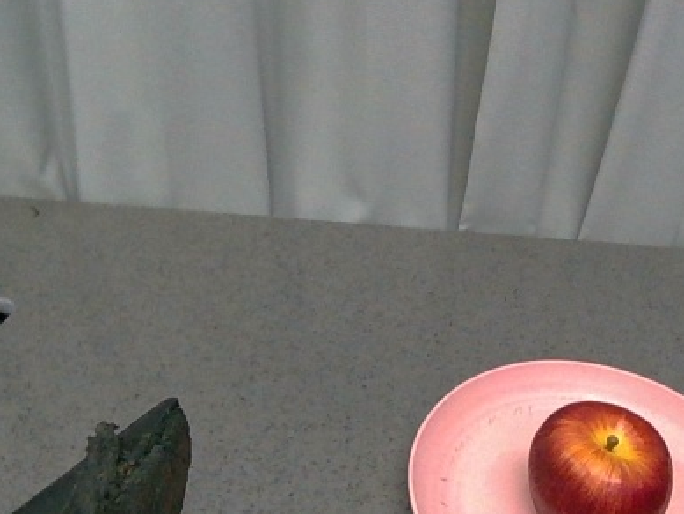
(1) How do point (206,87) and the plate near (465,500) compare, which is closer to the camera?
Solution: The plate near (465,500) is nearer the lens.
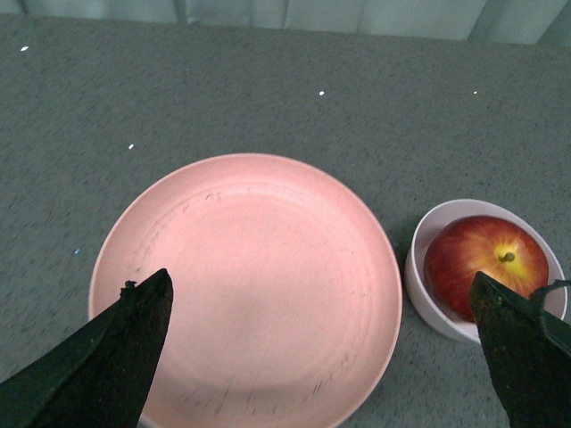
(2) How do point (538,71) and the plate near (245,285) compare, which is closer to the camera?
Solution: The plate near (245,285) is nearer the lens.
